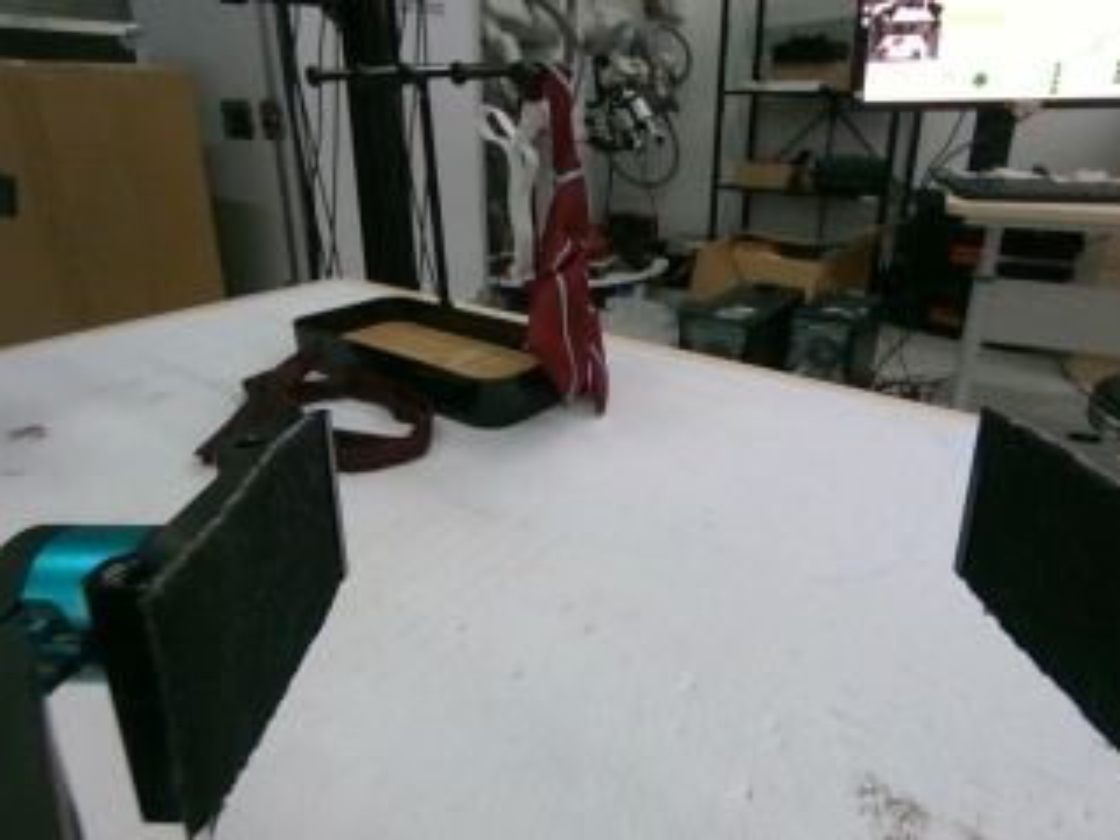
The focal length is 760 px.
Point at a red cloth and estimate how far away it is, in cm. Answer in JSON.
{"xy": [568, 351], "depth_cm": 39.9}
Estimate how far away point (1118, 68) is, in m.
1.41
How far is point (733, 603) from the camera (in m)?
0.28
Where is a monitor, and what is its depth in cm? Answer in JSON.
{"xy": [950, 54], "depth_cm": 150.5}
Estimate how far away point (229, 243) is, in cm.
237.1
